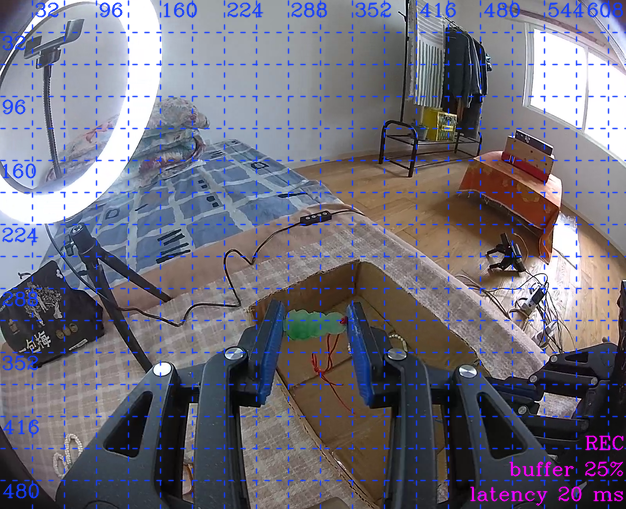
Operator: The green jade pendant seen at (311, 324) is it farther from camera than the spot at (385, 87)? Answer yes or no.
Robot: No.
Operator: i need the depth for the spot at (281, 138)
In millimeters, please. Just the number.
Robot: 1498
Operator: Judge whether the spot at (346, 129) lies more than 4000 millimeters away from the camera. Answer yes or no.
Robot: No.
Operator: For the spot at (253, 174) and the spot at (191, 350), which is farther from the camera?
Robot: spot at (253, 174)
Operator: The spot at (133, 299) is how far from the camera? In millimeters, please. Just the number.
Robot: 322
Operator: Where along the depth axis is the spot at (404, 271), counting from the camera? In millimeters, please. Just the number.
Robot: 378
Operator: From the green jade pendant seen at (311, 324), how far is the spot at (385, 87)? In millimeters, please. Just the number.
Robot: 2174
